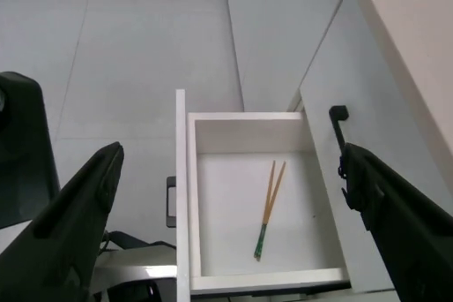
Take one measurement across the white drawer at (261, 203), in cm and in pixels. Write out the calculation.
True size ≈ 32.4 cm
Opposite edges: (260, 113), (262, 289)
Apparent size = √((262 - 260)² + (289 - 113)²) = 176 px
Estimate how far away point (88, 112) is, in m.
1.179
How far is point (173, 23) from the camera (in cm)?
140.3
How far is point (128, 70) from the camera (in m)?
1.278
